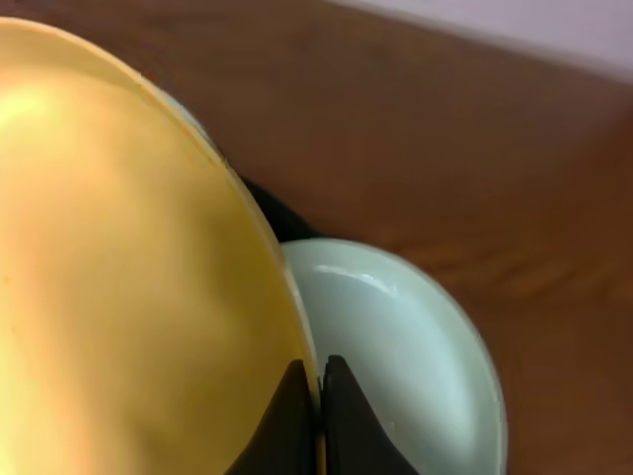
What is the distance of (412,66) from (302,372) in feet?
1.493

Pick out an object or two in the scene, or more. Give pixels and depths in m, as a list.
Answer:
- yellow plate (73, 264): 0.134 m

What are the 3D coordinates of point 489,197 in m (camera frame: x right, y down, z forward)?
(0.162, -0.038, 0.402)

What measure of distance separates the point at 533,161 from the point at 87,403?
0.455m

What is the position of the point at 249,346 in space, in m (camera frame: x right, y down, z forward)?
(-0.018, 0.029, 0.113)

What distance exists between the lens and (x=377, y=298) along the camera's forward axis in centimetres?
27.4

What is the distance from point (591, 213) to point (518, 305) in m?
0.166

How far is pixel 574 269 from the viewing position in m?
0.387

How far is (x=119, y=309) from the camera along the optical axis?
130 mm

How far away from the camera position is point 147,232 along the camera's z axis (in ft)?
0.405

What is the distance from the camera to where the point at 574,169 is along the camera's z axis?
46.6cm

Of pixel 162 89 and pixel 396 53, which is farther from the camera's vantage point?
pixel 396 53

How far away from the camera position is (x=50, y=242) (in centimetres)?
13.5

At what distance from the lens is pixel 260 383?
0.112m

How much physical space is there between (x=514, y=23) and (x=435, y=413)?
501 millimetres

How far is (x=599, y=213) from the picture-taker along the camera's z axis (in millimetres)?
441

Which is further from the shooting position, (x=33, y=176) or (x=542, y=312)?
(x=542, y=312)

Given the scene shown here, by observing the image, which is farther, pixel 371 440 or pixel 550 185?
pixel 550 185
